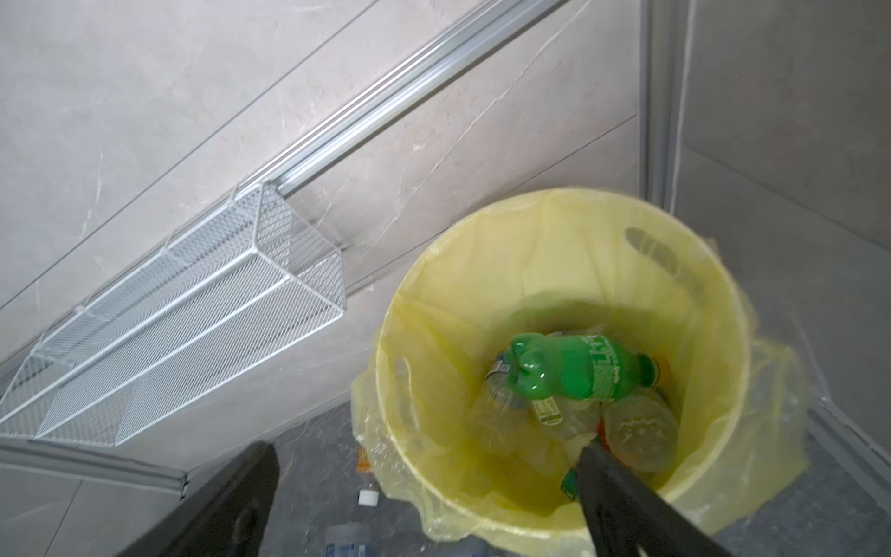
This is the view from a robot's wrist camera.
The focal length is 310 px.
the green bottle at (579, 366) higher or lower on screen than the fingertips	higher
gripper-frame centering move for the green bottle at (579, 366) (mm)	152 right and 120 down
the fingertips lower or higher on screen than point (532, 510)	higher
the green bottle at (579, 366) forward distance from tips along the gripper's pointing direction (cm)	17
